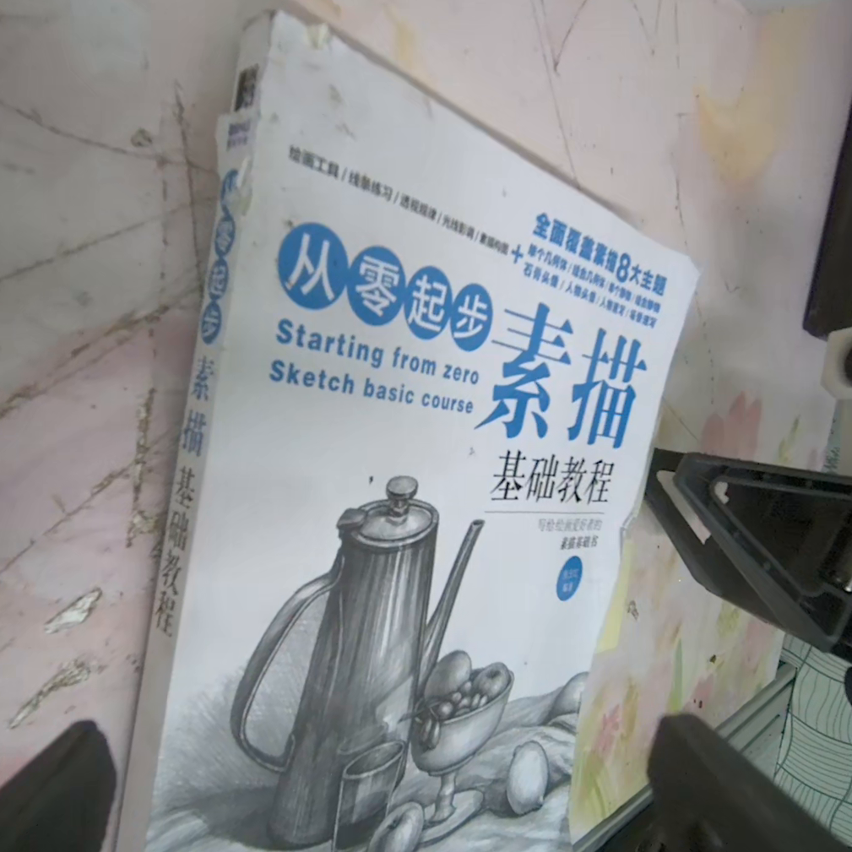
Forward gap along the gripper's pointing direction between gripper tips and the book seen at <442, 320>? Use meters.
around 0.101 m
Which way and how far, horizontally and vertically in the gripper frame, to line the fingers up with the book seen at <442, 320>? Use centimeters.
right 1.6 cm, then up 4.0 cm
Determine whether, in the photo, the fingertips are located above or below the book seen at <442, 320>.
below
